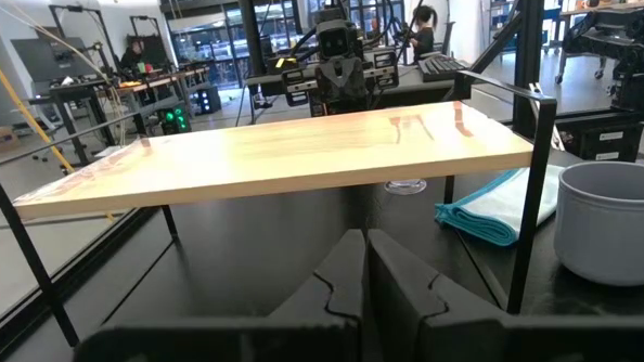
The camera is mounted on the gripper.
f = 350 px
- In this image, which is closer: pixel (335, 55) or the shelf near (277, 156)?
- the shelf near (277, 156)
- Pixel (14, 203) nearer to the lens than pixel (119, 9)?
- yes
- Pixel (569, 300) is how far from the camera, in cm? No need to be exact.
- 29 cm
